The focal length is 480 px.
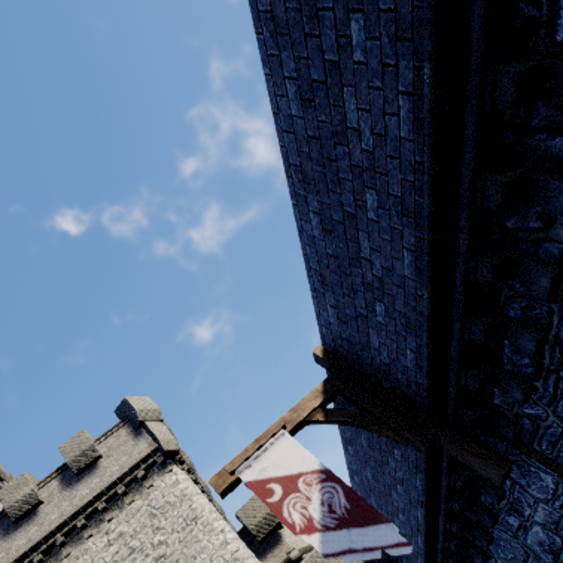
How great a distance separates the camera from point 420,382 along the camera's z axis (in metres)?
7.53

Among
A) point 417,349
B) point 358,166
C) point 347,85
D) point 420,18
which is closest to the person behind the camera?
point 420,18

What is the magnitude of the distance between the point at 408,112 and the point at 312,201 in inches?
91.2

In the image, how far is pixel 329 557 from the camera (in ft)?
20.4

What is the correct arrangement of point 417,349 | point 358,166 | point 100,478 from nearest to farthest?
point 358,166 → point 417,349 → point 100,478

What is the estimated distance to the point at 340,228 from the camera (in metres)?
6.96

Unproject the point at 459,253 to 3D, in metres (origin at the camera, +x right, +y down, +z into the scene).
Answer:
(2.02, -0.27, 5.58)

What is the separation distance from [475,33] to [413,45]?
589 millimetres

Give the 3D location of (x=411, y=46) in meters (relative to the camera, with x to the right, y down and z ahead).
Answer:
(1.17, -2.09, 4.65)

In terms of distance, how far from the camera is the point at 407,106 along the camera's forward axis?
198 inches

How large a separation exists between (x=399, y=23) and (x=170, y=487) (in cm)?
1934

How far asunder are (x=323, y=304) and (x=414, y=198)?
11.0ft

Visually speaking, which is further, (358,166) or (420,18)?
(358,166)

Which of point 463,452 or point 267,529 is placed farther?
point 267,529

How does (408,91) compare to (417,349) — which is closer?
(408,91)

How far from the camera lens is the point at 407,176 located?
550 centimetres

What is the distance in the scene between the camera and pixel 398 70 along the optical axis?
4886 mm

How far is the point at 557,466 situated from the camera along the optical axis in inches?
271

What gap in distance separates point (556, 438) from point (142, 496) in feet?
57.3

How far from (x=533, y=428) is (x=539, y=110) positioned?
4515 mm

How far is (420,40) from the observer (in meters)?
4.55

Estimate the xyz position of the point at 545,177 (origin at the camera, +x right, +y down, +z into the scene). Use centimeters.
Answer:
(248, -93, 472)

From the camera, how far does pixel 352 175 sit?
20.2 feet
